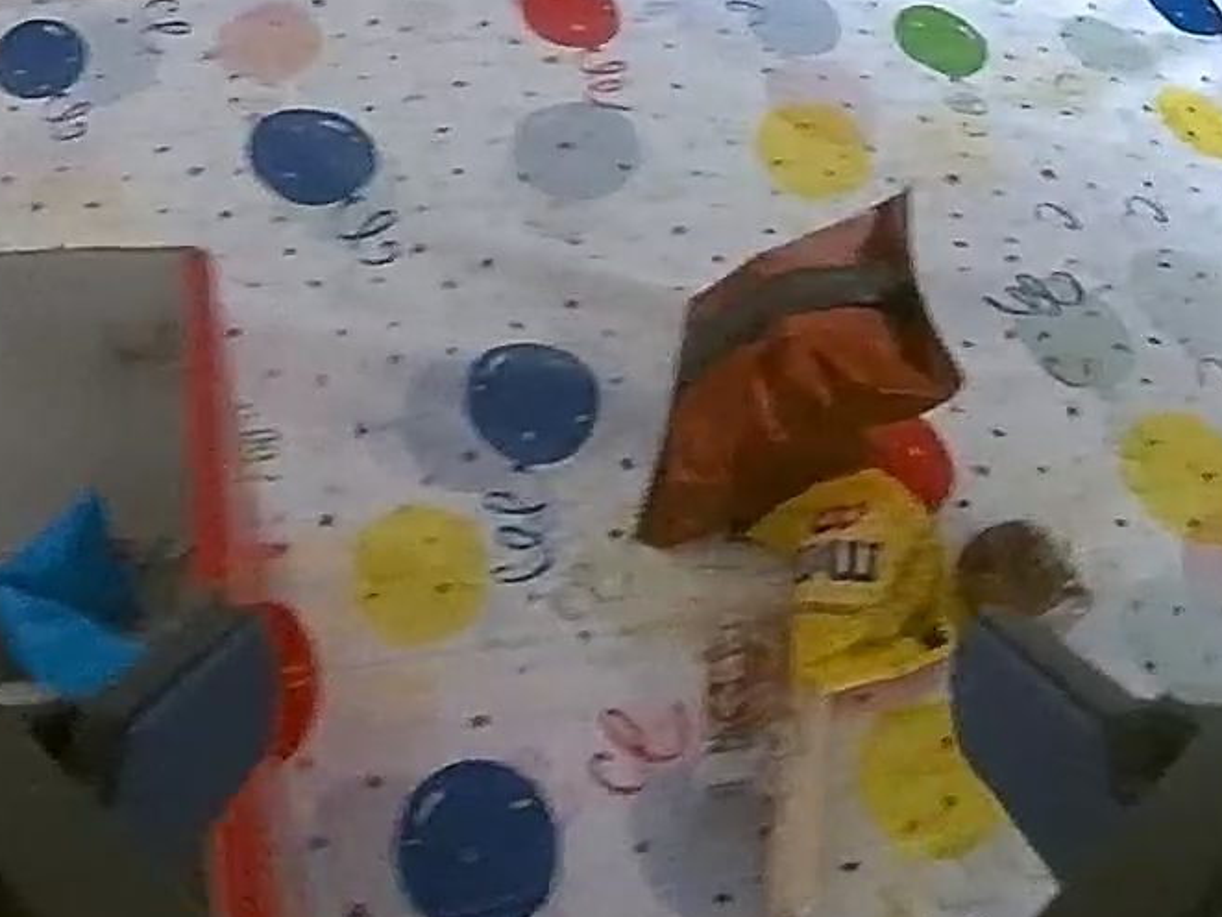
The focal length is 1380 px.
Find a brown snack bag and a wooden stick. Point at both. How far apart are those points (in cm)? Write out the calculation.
Brown snack bag: pixel (805, 368), depth ~ 33.6 cm
Wooden stick: pixel (805, 806), depth ~ 30.6 cm
Difference in the image plane ~ 10.2 cm
Depth difference = 33.6 - 30.6 = 3.0 cm
Total distance = sqrt(difference in the image plane**2 + depth difference**2) = sqrt(10.2**2 + 3.0**2) = 10.6 cm
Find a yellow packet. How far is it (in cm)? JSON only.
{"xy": [856, 572], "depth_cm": 32.6}
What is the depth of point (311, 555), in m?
0.350
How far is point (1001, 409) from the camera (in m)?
0.410
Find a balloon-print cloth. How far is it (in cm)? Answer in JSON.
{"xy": [1171, 158], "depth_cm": 51.0}
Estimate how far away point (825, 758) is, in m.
0.317
